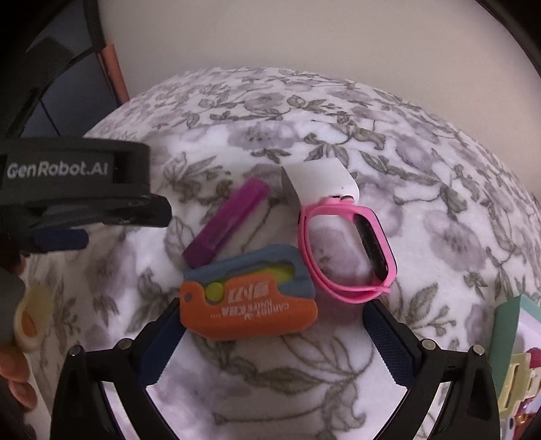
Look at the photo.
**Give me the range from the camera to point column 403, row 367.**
About 0.06 m

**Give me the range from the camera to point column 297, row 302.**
About 0.09 m

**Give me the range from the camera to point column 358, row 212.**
About 0.10 m

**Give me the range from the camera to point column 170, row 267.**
About 0.13 m

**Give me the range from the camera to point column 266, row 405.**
About 0.08 m

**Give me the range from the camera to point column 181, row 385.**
About 0.09 m

